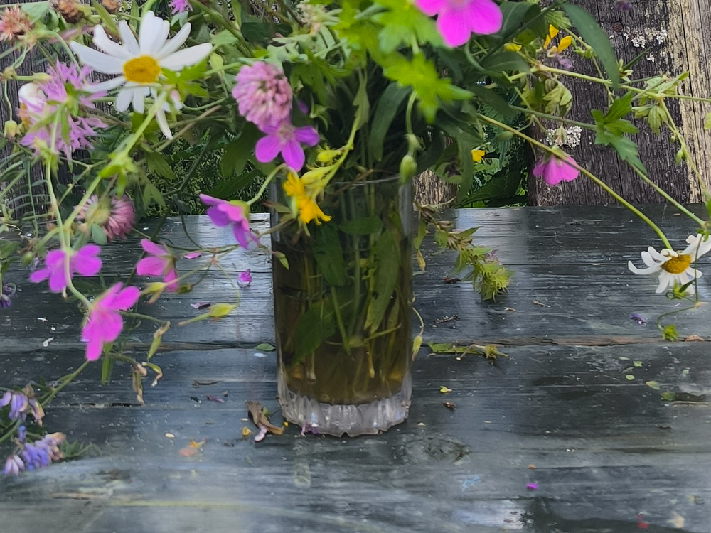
Operator: What is the direct line distance between the glass vase at (x=345, y=310) and the wildflower bouquet at (x=326, y=40)? A rough figure will do. Use a full sentence.
Robot: distance from the glass vase at (x=345, y=310) to the wildflower bouquet at (x=326, y=40) is roughly 147 mm
Operator: Determine whether the glass vase is positioned at a distance of less than 500 mm from the camera.
Robot: No
Operator: What is the distance between the camera and the white daisy at (x=141, y=65)? A rough figure will do. Use a full sentence.
Robot: The z-distance from the camera to the white daisy at (x=141, y=65) is 665 mm.
Operator: Of the wildflower bouquet and the spot at (x=449, y=406), which one is farther from the camera? Use a full sentence.
Robot: Of the two, the spot at (x=449, y=406) and the wildflower bouquet, the farther is the spot at (x=449, y=406).
Operator: Along the viewing direction, how far away is the spot at (x=709, y=374)? A rough figure will do. Use a full sentence.
Robot: Looking through the camera, the spot at (x=709, y=374) is about 836 mm away.
Operator: depth of the spot at (x=267, y=416)
A rough figure will do. Answer in a sentence.
Robot: The camera's distance to the spot at (x=267, y=416) comes out to 792 mm.
Operator: Report the depth value at the spot at (x=131, y=450). A rough figure will do. Tell me briefly.
Robot: The depth of the spot at (x=131, y=450) is 763 mm.
